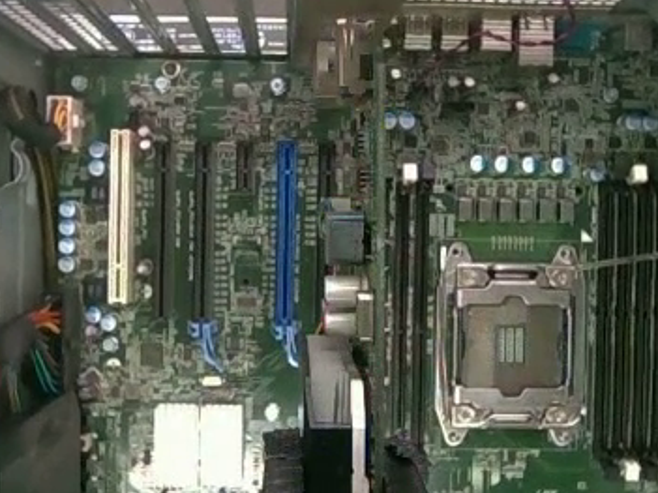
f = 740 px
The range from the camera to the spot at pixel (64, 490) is 0.328 metres.
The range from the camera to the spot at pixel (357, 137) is 0.375 metres.
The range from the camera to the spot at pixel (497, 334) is 0.378 metres.
